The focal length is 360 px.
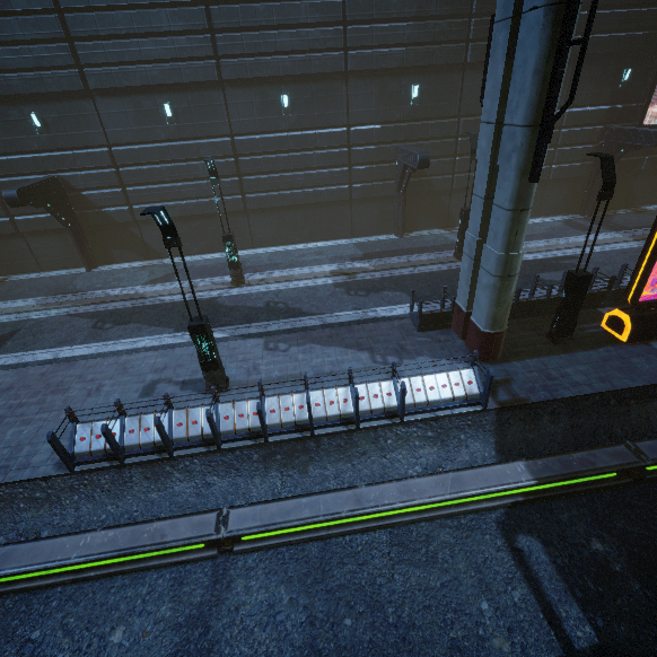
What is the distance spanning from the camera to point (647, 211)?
73.6 ft

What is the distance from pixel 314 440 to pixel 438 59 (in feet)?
62.1

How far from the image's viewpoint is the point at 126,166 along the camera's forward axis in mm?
18589

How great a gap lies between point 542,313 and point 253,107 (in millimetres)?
16265

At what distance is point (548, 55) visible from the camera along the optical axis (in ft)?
23.3

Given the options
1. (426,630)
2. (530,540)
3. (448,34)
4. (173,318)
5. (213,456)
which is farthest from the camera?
(448,34)

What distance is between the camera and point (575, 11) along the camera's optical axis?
260 inches

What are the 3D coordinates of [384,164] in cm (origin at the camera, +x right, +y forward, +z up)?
(310, 1991, 909)

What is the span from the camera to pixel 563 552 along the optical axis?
7.69 metres

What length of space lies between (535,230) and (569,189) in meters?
4.25

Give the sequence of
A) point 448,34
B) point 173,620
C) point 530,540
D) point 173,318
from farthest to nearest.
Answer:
point 448,34, point 173,318, point 530,540, point 173,620

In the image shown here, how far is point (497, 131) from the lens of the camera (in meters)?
8.93

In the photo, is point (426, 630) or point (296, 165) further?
point (296, 165)

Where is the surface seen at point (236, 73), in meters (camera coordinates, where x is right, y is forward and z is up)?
(-4.30, 16.92, 11.92)

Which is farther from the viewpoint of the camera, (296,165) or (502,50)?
(296,165)

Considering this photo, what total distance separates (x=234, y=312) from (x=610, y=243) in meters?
19.4

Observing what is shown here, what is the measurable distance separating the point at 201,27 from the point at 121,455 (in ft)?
58.3

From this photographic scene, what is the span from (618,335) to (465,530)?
8.44 meters

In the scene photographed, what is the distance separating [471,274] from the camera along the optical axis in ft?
36.2

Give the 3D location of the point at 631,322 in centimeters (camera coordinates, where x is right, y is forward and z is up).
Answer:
(955, 1125, 20)

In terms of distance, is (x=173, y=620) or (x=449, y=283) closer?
(x=173, y=620)

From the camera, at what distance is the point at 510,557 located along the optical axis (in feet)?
25.2

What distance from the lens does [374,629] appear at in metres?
6.85
